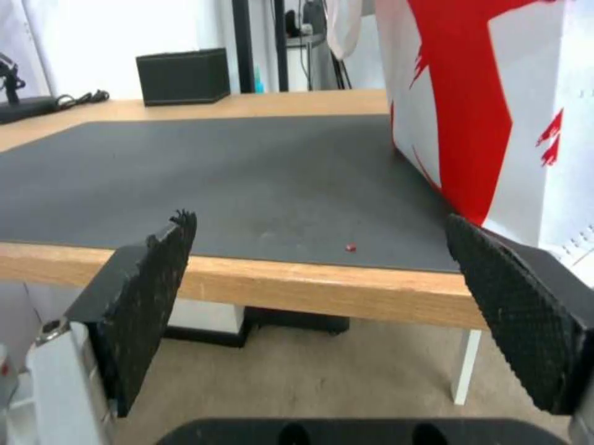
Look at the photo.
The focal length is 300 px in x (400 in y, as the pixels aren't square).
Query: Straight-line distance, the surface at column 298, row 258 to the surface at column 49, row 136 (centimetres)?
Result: The distance is about 66.7 centimetres.
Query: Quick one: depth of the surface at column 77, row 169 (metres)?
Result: Approximately 0.458 metres.
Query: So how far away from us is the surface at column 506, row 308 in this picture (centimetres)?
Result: Roughly 9.1 centimetres.
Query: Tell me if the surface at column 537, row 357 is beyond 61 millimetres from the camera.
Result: Yes.
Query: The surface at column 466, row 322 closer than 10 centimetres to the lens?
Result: No.
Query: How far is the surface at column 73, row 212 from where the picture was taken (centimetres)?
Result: I'd estimate 35.2 centimetres.
